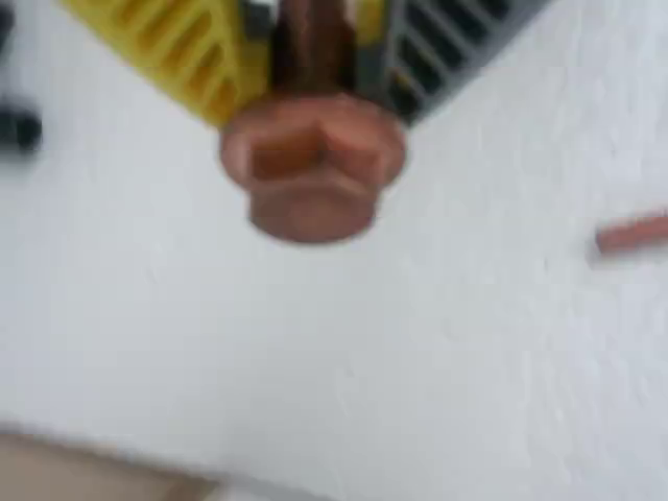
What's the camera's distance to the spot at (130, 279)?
30.0 centimetres
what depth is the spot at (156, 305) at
30.1 centimetres
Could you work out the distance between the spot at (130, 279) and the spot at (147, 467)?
11.3 centimetres
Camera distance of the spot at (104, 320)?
29.4 centimetres
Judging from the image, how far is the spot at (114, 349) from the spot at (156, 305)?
3.5 centimetres
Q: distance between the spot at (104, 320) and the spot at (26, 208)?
8.5 centimetres
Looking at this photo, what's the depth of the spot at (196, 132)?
31.3 centimetres
